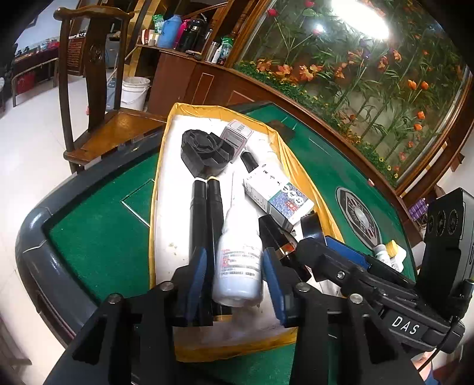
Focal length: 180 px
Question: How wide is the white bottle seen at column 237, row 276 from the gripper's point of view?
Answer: About 29 mm across.

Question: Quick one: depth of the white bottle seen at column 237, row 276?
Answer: Somewhere near 105 mm.

